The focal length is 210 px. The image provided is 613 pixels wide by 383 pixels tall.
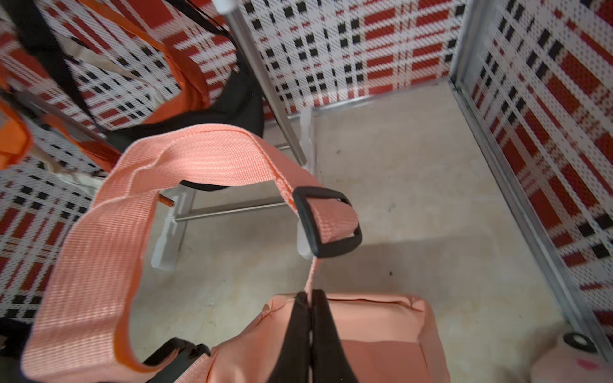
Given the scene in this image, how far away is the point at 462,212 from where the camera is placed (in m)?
0.41

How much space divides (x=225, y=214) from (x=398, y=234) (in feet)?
1.40

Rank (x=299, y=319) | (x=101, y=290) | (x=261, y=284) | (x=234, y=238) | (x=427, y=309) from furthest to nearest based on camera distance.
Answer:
1. (x=234, y=238)
2. (x=261, y=284)
3. (x=427, y=309)
4. (x=101, y=290)
5. (x=299, y=319)

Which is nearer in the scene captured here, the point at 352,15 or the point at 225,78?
the point at 352,15

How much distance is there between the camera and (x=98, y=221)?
0.474 ft

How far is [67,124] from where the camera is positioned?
0.39m

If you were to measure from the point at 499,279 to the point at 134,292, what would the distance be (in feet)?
1.59

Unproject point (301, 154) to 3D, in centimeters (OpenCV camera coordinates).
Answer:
(-1.6, -7.0, 47.3)

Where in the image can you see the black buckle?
(326, 221)

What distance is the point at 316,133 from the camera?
24.16 inches

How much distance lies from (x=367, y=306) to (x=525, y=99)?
468mm

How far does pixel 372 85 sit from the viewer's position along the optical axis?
634 millimetres

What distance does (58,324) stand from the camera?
0.407ft

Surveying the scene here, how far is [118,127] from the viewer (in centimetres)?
73.1

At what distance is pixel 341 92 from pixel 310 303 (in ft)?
2.17

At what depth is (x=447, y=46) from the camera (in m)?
0.53

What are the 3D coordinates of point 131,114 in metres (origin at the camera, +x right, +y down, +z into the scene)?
(-0.576, -0.223, 0.693)
